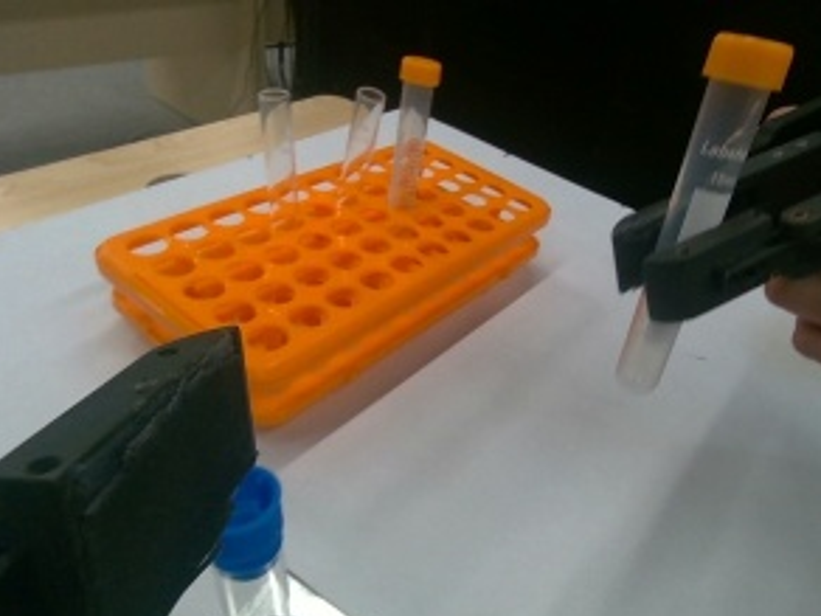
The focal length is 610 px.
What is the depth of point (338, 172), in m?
0.393
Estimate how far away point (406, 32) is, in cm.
130.7
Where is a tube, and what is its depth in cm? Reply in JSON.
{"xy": [746, 66], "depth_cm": 15.8}
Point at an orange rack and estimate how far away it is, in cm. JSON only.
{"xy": [333, 274], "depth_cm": 30.5}
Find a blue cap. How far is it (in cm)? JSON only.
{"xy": [254, 533], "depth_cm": 10.5}
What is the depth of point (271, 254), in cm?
31.3
